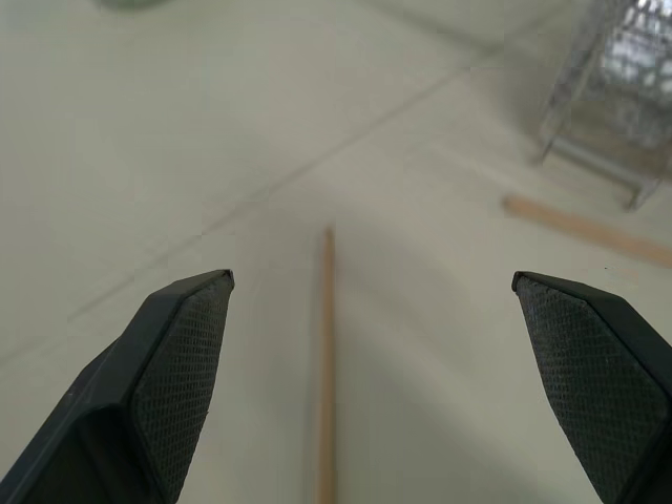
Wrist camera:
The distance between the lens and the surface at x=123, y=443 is 5.9 cm.
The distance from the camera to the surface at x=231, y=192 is 24.8 cm.
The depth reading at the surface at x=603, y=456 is 6.9 cm.
